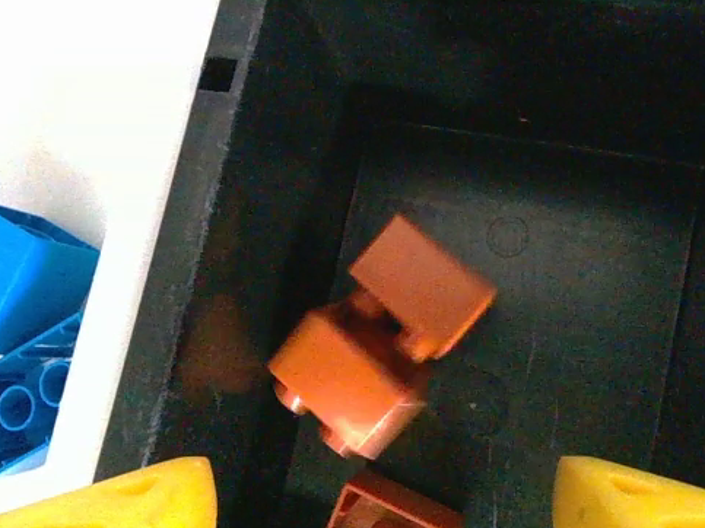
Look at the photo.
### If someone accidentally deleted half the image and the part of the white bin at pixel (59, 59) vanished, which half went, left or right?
Left

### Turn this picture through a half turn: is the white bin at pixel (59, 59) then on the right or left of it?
Right

